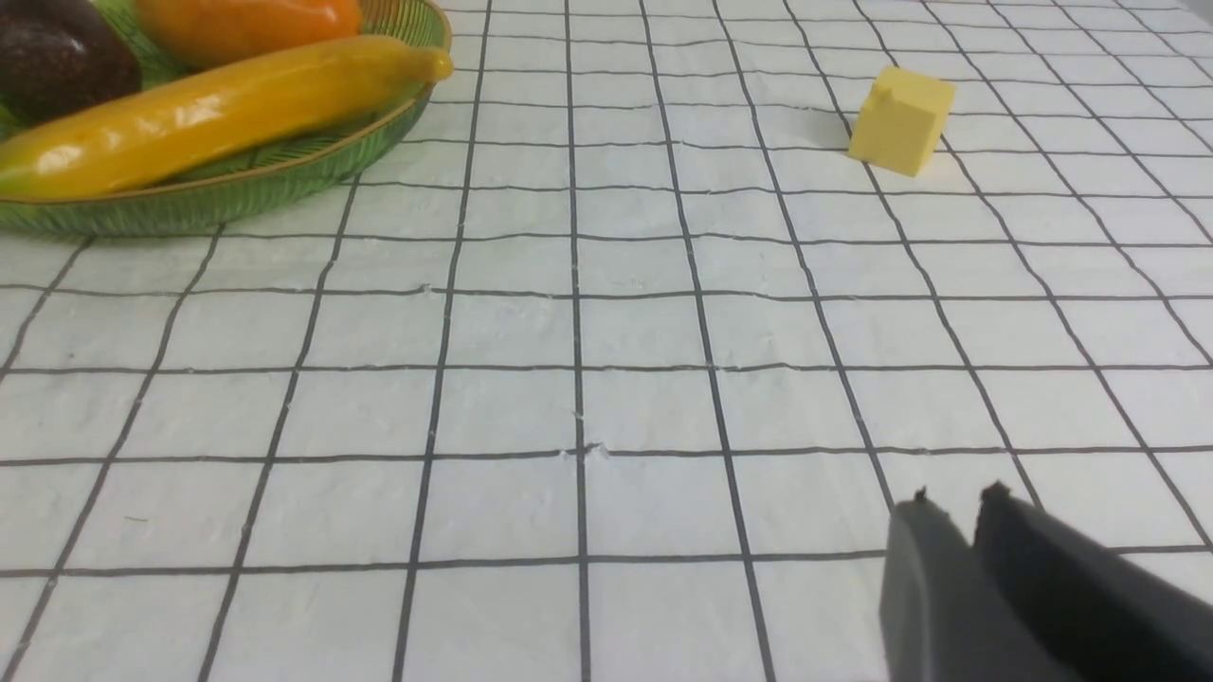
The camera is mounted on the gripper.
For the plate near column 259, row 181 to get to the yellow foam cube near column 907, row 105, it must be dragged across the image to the right.
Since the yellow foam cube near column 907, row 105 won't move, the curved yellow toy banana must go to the right in the image to meet it.
